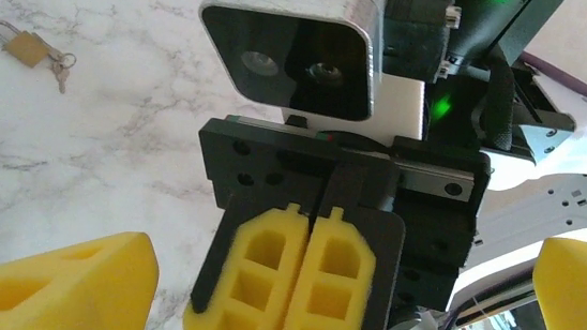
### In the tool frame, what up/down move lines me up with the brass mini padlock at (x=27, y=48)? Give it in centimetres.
4.0 centimeters down.

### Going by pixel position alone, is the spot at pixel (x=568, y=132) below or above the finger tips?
Above.

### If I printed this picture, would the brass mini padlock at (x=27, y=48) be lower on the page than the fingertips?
No.

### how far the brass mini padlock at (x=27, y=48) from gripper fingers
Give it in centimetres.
37.2 centimeters.

